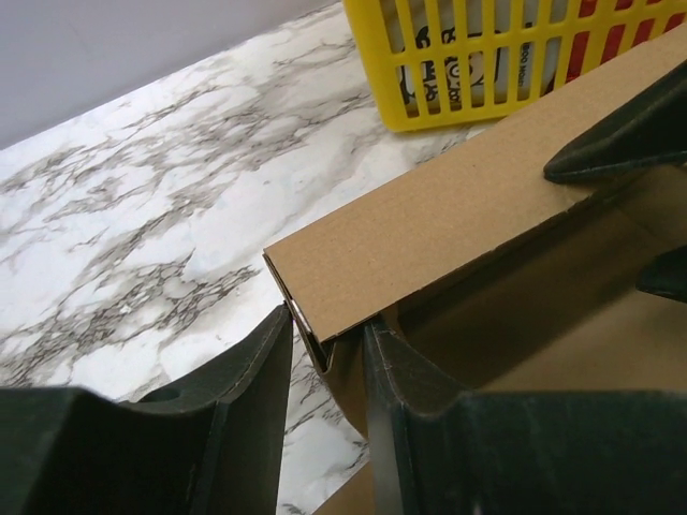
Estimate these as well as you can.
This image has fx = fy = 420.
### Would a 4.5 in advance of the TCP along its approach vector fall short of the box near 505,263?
No

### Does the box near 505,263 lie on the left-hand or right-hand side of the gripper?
Right

